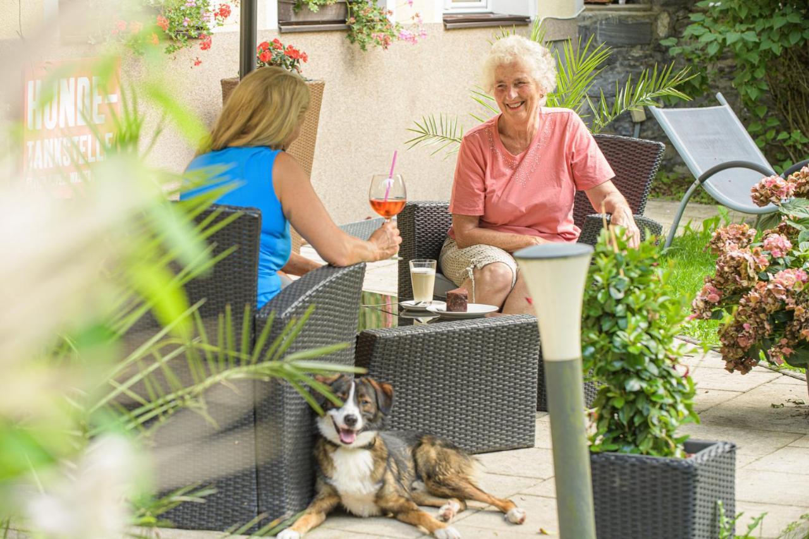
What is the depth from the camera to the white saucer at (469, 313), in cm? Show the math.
Edge pixels: (427, 310), (497, 311)
True size across the line of sight ≈ 21.5 cm
Apparent size = √((497 - 427)² + (311 - 310)²) = 70 px
Focal length ≈ 2050 px
Distance from the camera = focal length × true size / apparent size = 2050 × 21.5 / 70 = 629.6 cm
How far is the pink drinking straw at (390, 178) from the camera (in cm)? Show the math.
Edge pixels: (395, 150), (386, 200)
True size across the line of sight ≈ 14.8 cm
Apparent size = √((395 - 386)² + (200 - 150)²) = 51 px
Distance from the camera = focal length × true size / apparent size = 2050 × 14.8 / 51 = 594.9 cm
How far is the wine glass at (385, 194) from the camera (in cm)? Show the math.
Edge pixels: (387, 175), (387, 220)
True size across the line of sight ≈ 13.3 cm
Apparent size = 220 - 175 = 45 px
Distance from the camera = focal length × true size / apparent size = 2050 × 13.3 / 45 = 605.9 cm
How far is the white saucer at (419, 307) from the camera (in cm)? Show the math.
Edge pixels: (398, 305), (445, 305)
True size across the line of sight ≈ 14.6 cm
Apparent size = 445 - 398 = 47 px
Distance from the camera = focal length × true size / apparent size = 2050 × 14.6 / 47 = 636.8 cm
